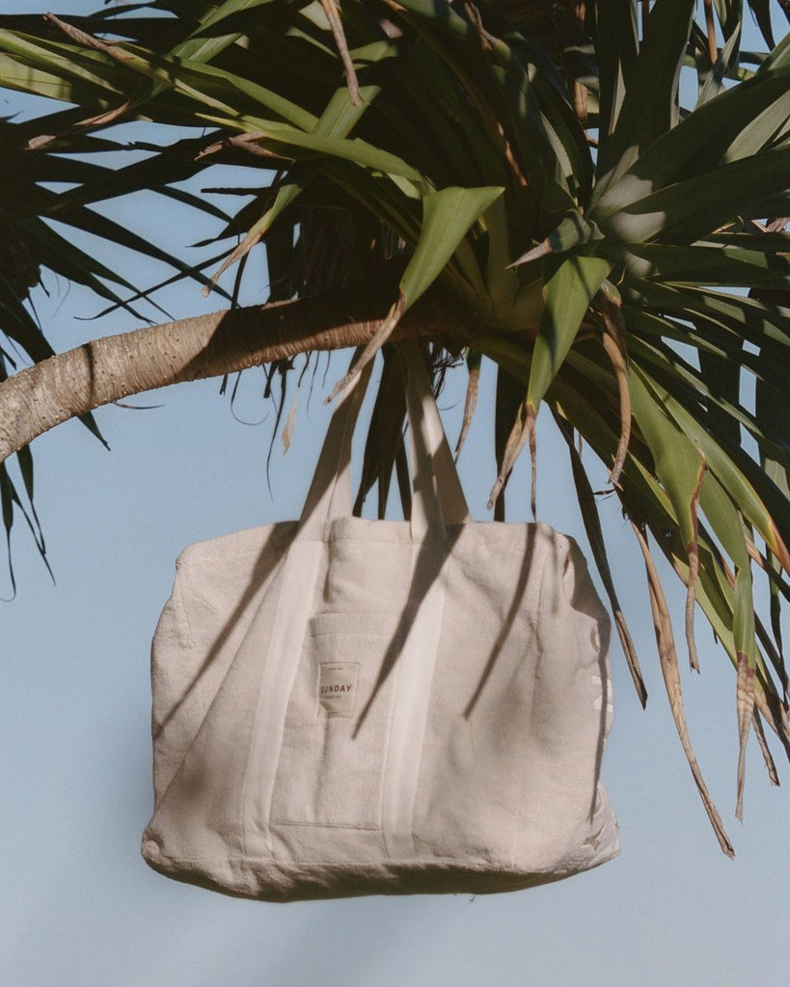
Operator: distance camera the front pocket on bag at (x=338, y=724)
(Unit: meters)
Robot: About 2.07 meters.
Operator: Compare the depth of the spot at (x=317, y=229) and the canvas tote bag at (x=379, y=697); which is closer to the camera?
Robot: The canvas tote bag at (x=379, y=697).
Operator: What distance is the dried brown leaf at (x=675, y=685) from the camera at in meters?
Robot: About 2.10 meters.
